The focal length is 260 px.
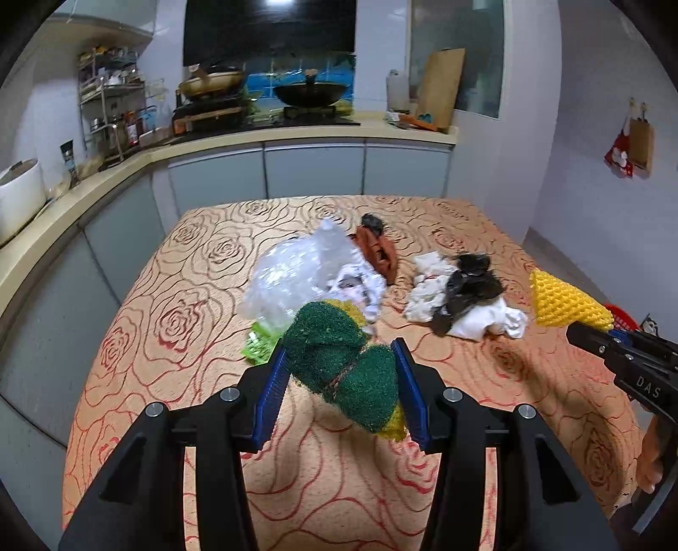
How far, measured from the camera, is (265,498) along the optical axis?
0.426ft

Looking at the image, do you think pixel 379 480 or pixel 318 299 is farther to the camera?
pixel 318 299

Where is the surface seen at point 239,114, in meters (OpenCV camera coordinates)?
(-0.380, -0.644, 0.802)

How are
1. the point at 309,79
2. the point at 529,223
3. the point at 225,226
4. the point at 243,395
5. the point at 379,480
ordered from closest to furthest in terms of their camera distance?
the point at 243,395, the point at 379,480, the point at 225,226, the point at 309,79, the point at 529,223

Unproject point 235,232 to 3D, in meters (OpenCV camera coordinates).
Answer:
(-0.171, -0.082, 0.404)

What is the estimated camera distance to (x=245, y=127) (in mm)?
810

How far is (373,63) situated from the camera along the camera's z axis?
1032mm

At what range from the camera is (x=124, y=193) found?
21.65 inches

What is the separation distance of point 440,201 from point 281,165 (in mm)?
569

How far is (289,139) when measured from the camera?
0.79 m

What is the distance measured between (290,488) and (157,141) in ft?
4.23

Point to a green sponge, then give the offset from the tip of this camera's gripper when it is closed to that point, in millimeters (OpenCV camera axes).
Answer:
(343, 373), offset (2, 1, -33)

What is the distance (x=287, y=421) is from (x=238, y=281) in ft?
0.62

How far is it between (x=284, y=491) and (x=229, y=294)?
224 mm

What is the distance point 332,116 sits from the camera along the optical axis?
38.91 inches

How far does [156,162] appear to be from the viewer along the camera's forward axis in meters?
0.69

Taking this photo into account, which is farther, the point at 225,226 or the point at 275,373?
the point at 225,226

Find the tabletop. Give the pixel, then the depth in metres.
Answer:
(191, 297), 0.284 metres

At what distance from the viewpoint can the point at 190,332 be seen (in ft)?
0.80
